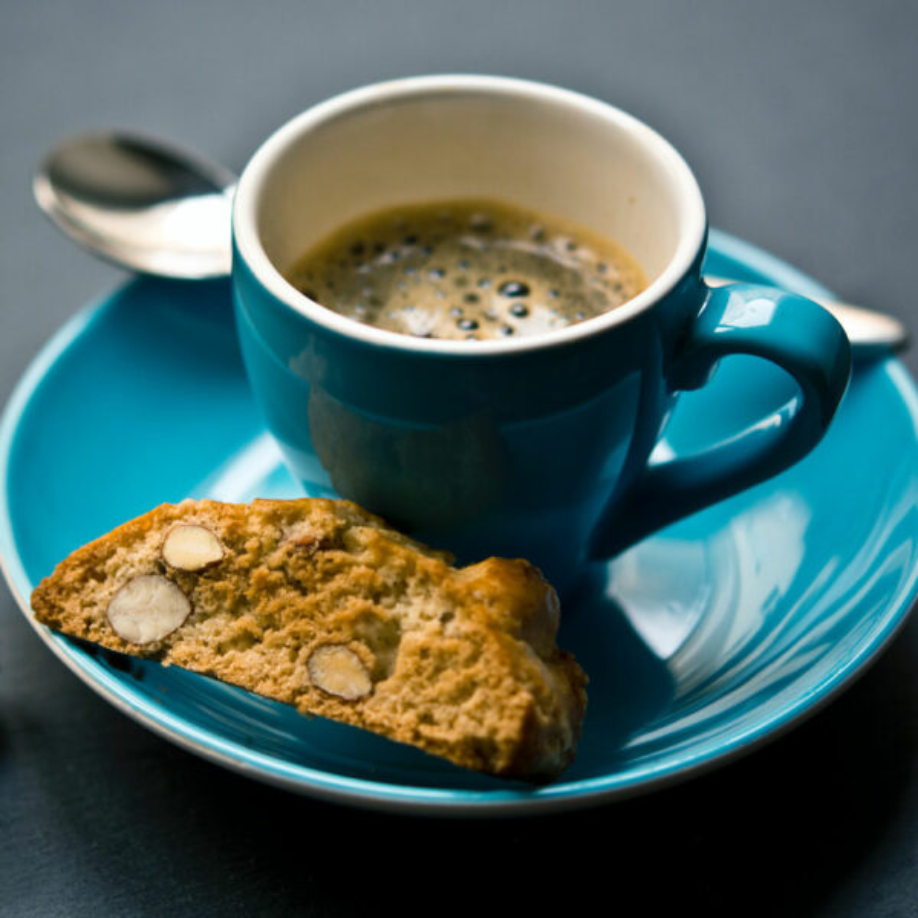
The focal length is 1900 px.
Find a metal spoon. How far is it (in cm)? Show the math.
Location: (193, 218)
Edge pixels: (34, 181), (903, 334)
Size in the image = sqrt((903 - 34)^2 + (334 - 181)^2) = 882 px
Physical size ≈ 14.4 cm
Distance = focal length * physical size / size in the image = 1900 * 14.4 / 882 = 31.0 cm
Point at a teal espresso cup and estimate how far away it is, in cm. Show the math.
Location: (531, 392)
Edge pixels: (237, 208), (797, 456)
Size in the image = sqrt((797 - 237)^2 + (456 - 208)^2) = 612 px
Physical size ≈ 7.9 cm
Distance = focal length * physical size / size in the image = 1900 * 7.9 / 612 = 24.5 cm
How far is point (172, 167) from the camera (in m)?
0.314
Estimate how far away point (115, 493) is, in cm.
27.3
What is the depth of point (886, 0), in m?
0.406
